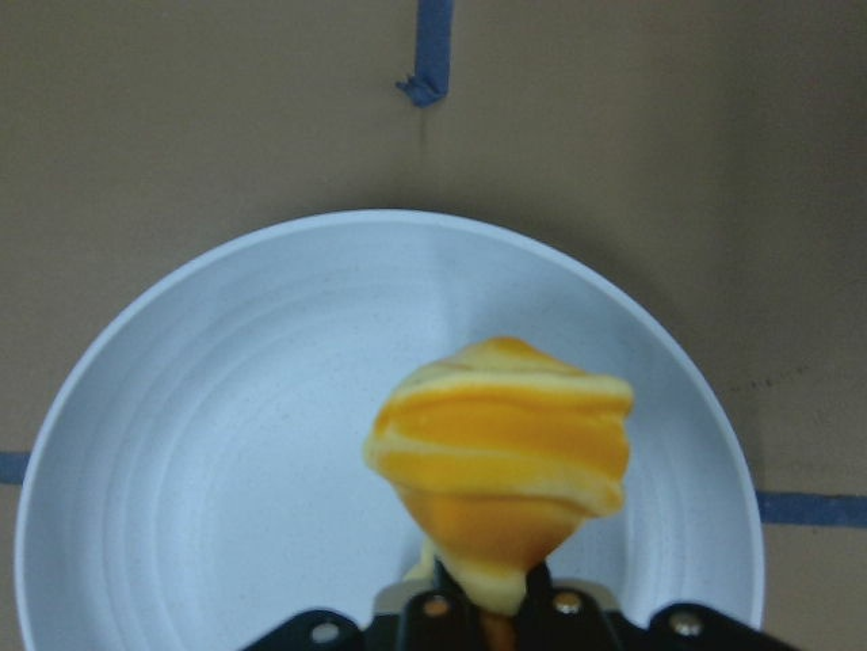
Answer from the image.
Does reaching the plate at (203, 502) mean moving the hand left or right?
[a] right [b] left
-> [b]
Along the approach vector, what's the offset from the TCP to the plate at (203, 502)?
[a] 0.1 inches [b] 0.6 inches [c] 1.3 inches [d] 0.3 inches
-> [c]
